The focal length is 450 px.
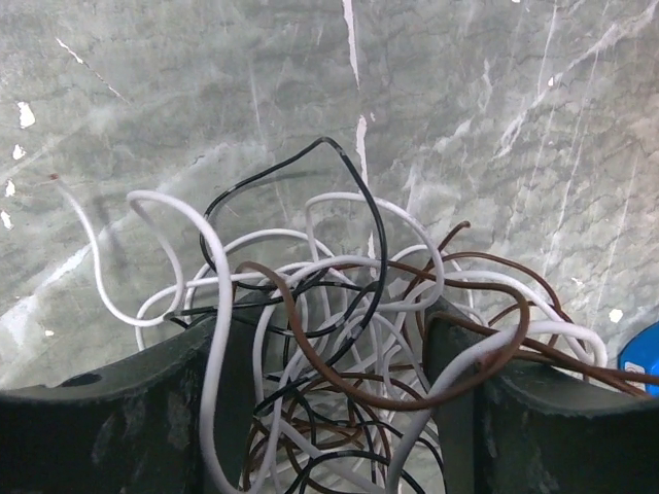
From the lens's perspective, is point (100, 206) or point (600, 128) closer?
point (100, 206)

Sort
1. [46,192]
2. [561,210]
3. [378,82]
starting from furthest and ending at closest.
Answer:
[561,210]
[378,82]
[46,192]

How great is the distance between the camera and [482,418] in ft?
0.249

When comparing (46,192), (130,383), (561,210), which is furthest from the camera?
(561,210)

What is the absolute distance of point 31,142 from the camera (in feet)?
0.440

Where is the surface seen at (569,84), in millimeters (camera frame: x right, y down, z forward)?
(101, -68, 178)

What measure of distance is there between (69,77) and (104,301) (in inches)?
2.64

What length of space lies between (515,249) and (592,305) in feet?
0.167

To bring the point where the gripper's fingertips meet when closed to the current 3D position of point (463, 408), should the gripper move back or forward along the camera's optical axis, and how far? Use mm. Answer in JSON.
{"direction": "back", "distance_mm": 60}

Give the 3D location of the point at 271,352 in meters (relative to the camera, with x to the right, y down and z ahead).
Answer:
(-0.020, 0.036, 0.154)

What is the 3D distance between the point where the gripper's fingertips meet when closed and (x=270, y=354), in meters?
0.032

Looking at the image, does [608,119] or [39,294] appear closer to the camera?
[39,294]

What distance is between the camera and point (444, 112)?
165 millimetres

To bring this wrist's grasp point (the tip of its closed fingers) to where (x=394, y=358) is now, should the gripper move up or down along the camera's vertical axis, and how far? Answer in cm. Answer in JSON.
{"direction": "down", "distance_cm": 2.4}

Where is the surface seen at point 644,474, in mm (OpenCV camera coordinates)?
(29, 21, 38)

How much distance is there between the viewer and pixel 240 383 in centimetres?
11.8

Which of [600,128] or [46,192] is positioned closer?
[46,192]

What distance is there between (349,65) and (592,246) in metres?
0.131

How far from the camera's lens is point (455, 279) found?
173 mm

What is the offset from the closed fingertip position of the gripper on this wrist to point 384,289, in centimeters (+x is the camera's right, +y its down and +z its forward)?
(1.6, -0.2, 1.7)

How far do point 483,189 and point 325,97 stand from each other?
7.1cm

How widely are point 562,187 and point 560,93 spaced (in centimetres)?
3.9

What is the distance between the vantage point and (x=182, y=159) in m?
0.144

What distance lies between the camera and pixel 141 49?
13.9 cm

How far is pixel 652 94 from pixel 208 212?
0.198 meters

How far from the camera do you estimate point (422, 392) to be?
0.169m

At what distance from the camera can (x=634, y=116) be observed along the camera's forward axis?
188 millimetres
